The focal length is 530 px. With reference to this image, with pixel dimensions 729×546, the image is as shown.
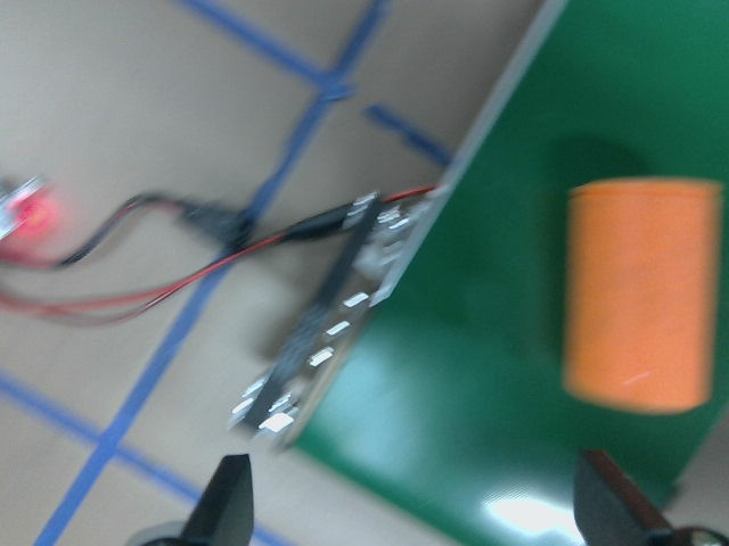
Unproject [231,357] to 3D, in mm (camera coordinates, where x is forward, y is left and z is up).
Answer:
(294, 76, -46)

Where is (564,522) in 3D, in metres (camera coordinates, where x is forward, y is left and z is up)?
(0.231, -0.086, -0.108)

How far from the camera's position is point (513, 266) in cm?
21.9

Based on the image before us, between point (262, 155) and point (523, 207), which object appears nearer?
point (523, 207)

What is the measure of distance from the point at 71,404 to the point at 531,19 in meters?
0.327

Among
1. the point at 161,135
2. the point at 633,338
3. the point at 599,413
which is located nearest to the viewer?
the point at 633,338

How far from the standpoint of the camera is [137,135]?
0.921 ft

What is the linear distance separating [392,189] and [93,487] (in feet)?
0.783

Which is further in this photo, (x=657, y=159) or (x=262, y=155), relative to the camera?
(x=262, y=155)

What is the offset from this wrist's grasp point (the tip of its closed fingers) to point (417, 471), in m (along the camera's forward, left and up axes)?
(0.067, -0.009, -0.027)

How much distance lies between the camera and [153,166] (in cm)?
28.3

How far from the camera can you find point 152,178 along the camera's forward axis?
283 mm

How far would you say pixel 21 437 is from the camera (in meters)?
0.296

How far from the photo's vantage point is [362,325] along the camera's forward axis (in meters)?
0.220

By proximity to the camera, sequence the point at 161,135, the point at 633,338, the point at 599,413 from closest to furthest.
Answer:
1. the point at 633,338
2. the point at 599,413
3. the point at 161,135

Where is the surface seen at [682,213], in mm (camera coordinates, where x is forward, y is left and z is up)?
(194, -116, 23)

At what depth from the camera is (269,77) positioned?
0.916 ft

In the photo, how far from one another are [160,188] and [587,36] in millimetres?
218

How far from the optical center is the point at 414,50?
11.01 inches

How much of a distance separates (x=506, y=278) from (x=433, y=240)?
0.034 meters

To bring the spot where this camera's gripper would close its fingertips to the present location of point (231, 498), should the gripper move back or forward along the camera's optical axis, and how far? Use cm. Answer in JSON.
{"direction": "back", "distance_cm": 3.6}

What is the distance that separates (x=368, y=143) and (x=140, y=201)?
12.6 cm

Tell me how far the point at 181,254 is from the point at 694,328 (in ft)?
0.800

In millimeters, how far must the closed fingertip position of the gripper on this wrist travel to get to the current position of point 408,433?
66

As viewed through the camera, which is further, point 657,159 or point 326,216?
point 326,216

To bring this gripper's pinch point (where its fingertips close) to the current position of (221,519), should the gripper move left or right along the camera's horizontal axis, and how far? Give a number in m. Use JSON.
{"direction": "left", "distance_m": 0.045}

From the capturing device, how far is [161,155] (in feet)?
0.925
